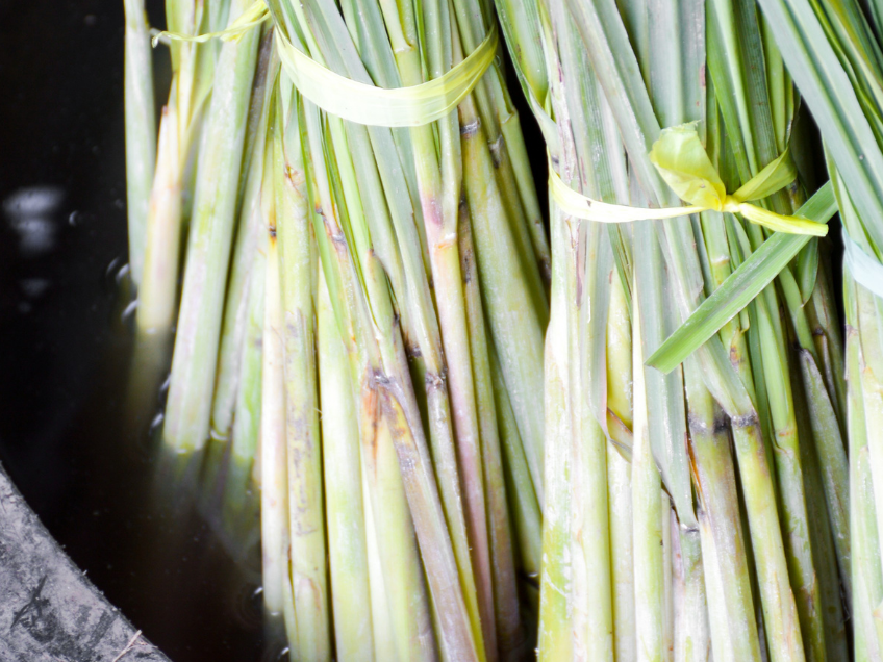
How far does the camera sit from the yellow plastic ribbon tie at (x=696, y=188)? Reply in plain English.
The z-distance from the camera to the yellow plastic ribbon tie at (x=696, y=188) is 60.7 cm.

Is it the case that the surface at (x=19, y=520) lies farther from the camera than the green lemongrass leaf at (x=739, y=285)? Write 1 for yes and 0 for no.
1

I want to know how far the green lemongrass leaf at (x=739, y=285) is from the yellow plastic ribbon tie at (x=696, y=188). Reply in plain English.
Measured point to point, the green lemongrass leaf at (x=739, y=285) and the yellow plastic ribbon tie at (x=696, y=188) are 4.1 cm apart.

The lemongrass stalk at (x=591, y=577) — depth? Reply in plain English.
The estimated depth of the lemongrass stalk at (x=591, y=577) from the camera is 72.5 cm.

